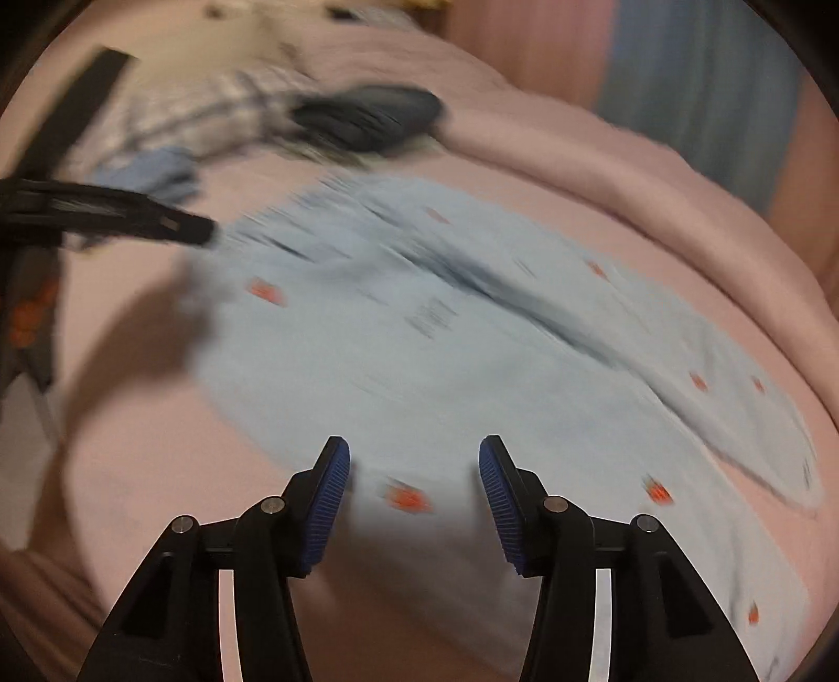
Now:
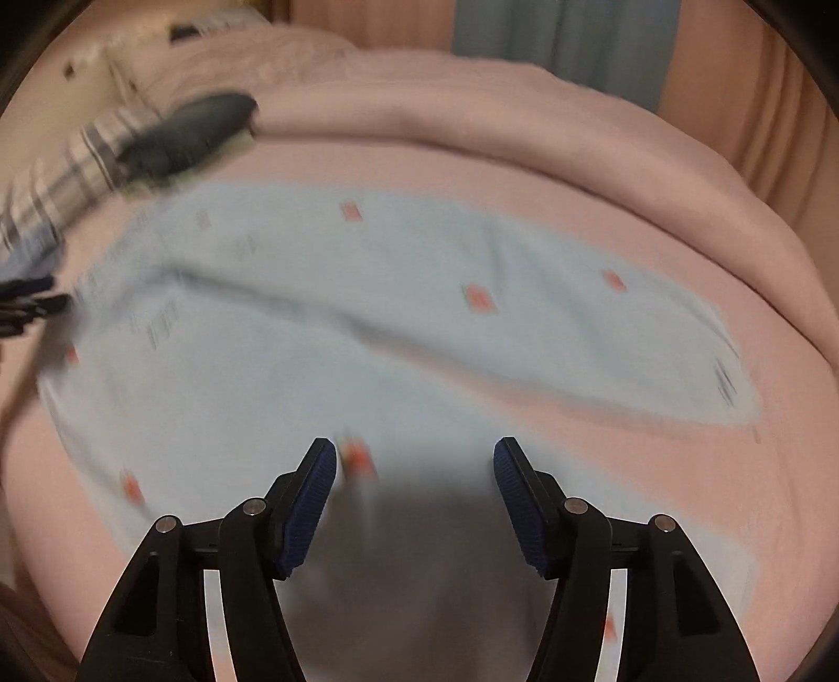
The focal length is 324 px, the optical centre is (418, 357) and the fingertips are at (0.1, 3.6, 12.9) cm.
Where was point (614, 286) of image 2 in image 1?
[758, 388]
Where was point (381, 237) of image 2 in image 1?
[631, 305]
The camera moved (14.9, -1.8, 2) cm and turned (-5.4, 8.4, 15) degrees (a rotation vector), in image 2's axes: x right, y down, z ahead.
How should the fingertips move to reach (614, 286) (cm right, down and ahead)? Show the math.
In image 1: (758, 388)
Lens distortion: too large to triangulate
Depth: about 19.4 cm
Right of the camera: about 13.9 cm
Down from the camera: about -5.1 cm
Offset = (right, down, depth) - fingertips = (13.9, -5.1, 19.4) - (0.1, 3.6, 12.9) = (13.8, -8.7, 6.5) cm
If I closed now, would that point be between the fingertips? no
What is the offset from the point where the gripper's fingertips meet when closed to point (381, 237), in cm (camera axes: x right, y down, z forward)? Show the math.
In image 1: (631, 305)
Lens distortion: too large to triangulate
Depth: about 21.6 cm
Right of the camera: about -2.6 cm
Down from the camera: about -8.5 cm
Offset = (right, down, depth) - fingertips = (-2.6, -8.5, 21.6) - (0.1, 3.6, 12.9) = (-2.7, -12.1, 8.7) cm
If I closed now, would that point be between the fingertips? no
